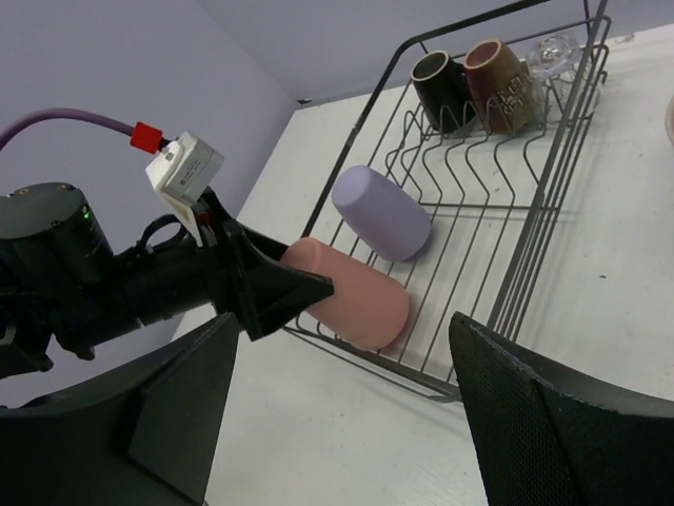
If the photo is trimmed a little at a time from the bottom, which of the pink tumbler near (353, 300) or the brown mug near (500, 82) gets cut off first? the pink tumbler
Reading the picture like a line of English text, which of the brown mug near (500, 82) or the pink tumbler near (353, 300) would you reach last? the brown mug
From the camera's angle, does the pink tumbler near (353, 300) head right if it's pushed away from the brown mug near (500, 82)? no
